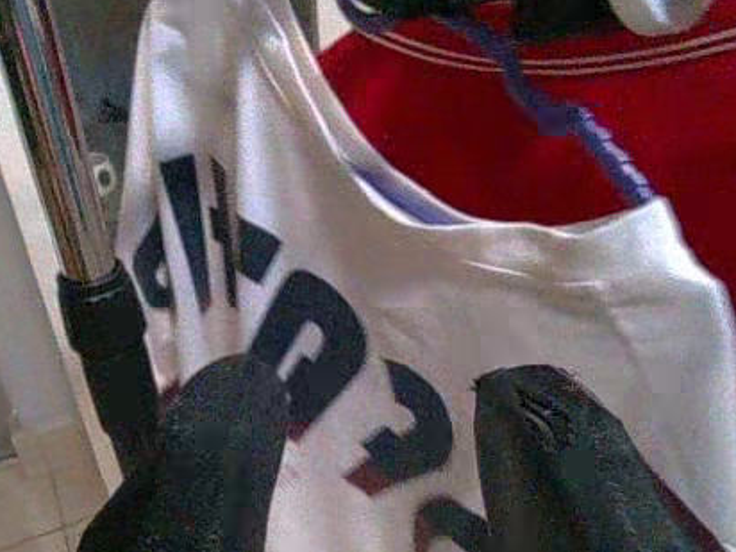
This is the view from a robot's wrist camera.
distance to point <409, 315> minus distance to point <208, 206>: -7.7 centimetres
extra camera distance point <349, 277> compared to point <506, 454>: 27.8 centimetres
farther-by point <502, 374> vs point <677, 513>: 2.3 centimetres
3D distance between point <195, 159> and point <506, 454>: 35.4 centimetres
